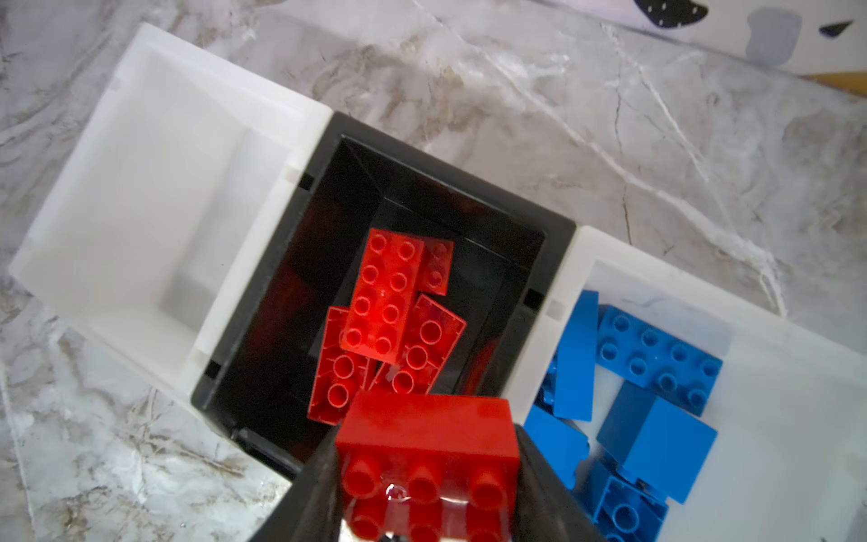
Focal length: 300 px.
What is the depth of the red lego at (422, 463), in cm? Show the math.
Actual size: about 4.7 cm
Endpoints: (339, 463), (519, 463)
Size in pixels = 519 - 339 = 180 px
Depth = focal length * actual size / size in pixels = 300 * 4.7 / 180 = 7.8 cm
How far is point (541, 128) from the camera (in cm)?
20.9
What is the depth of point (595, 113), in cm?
20.6
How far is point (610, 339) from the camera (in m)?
0.17
